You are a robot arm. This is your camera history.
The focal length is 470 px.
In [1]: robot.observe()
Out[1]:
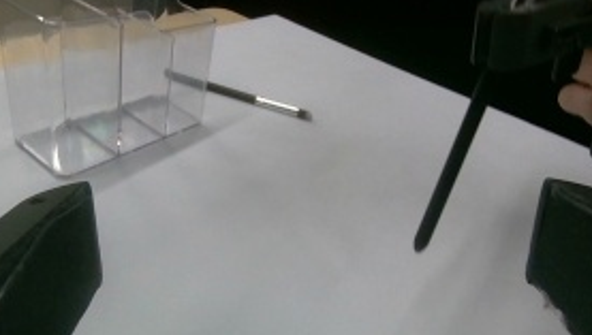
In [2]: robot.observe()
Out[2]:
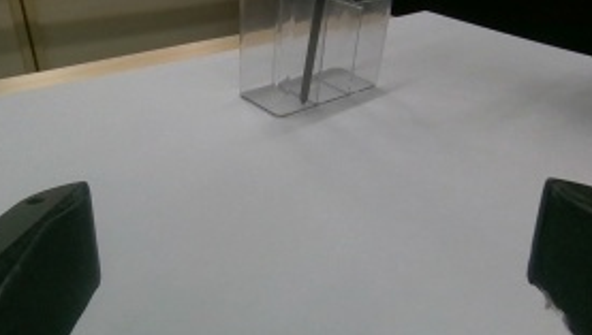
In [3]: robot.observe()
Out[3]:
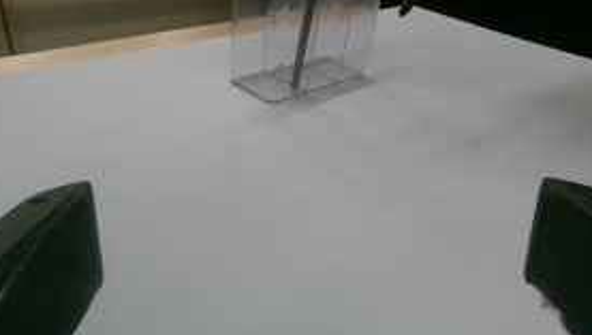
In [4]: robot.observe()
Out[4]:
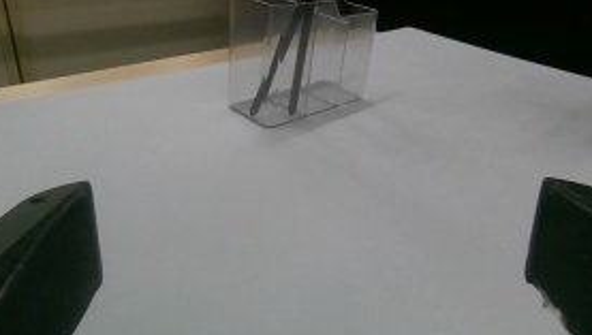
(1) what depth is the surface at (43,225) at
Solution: Approximately 7.4 cm.
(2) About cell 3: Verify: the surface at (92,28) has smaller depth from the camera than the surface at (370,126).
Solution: No.
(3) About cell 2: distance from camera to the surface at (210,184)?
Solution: I'd say 29.2 cm.
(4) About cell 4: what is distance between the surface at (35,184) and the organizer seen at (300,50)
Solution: ~21.5 cm
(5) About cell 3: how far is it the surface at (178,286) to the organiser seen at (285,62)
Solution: Around 21.5 cm.
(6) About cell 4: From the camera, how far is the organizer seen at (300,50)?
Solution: It's 36.8 cm away.
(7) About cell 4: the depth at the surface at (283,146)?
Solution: Around 36.3 cm.
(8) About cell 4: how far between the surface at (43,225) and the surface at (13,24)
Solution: About 149.7 cm, straight-line.
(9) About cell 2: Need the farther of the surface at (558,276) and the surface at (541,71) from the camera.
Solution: The surface at (541,71), it's more distant.
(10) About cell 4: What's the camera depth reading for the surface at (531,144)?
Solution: It's roughly 40.6 cm from the lens.
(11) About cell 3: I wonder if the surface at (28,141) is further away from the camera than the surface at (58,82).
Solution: No.
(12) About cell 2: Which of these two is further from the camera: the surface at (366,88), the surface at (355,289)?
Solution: The surface at (366,88) is further.
